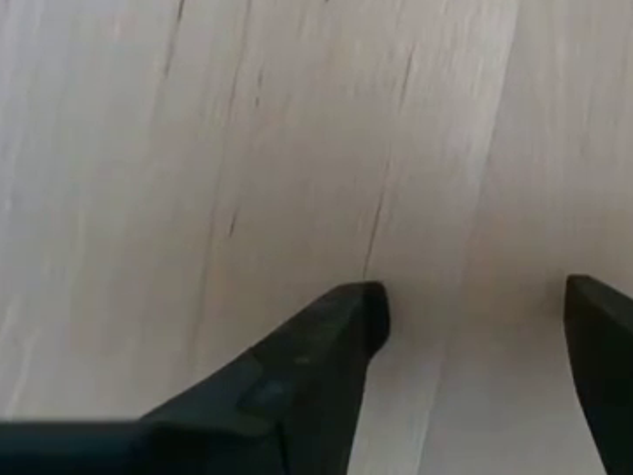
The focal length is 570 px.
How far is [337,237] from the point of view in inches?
4.15

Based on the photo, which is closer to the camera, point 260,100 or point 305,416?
point 305,416

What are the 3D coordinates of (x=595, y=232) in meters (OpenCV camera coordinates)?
(0.053, -0.001, 0.102)

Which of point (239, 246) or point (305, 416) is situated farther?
point (239, 246)

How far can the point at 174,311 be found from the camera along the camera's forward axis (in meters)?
0.11

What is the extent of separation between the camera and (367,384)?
0.11 m

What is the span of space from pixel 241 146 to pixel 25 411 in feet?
0.21

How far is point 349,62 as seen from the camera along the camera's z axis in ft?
0.33

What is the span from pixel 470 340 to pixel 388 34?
0.193 ft

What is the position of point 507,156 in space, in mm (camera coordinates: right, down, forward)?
(35, -15, 101)

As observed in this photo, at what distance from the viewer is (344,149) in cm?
10.3

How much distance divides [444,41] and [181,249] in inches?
2.37

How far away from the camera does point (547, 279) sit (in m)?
0.10

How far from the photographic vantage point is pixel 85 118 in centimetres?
10.5

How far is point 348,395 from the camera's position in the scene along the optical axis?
0.298ft

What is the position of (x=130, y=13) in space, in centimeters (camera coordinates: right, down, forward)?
(-3.1, -3.8, 10.1)

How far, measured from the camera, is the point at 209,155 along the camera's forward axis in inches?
4.11

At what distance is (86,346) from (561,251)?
3.53 inches

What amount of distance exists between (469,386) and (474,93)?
0.06m

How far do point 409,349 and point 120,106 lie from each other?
6.8 centimetres

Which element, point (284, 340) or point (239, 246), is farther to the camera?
point (239, 246)
